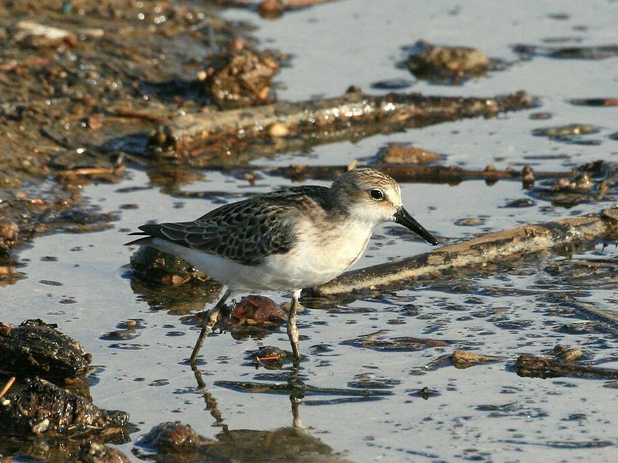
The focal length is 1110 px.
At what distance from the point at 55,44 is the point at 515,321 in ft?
23.2

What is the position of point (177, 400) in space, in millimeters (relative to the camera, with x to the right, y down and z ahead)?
(-789, 1020, 6676)

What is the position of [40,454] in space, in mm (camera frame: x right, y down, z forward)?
(-1430, 1190, 5902)

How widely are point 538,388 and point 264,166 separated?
495 cm

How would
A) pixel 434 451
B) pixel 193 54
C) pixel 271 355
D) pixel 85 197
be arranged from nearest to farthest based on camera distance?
1. pixel 434 451
2. pixel 271 355
3. pixel 85 197
4. pixel 193 54

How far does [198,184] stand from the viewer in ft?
34.5

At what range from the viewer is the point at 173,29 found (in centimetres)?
1426

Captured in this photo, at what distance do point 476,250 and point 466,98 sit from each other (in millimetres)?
4129

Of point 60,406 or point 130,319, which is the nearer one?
point 60,406

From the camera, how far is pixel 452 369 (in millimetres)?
6918

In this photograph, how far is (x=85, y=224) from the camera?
9565 millimetres

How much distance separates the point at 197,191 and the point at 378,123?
8.77ft

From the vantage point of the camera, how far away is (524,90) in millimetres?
12847

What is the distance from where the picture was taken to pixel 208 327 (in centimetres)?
748

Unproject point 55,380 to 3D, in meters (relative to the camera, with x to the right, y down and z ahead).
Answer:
(-1.57, 0.92, 6.85)

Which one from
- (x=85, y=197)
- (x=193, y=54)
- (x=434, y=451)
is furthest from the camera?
(x=193, y=54)

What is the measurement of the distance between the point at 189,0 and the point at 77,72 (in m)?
3.94

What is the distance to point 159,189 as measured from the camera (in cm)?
1037

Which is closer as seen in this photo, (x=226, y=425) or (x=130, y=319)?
(x=226, y=425)

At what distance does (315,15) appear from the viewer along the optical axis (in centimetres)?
1572

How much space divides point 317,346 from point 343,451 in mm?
1520

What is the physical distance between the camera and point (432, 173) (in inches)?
416
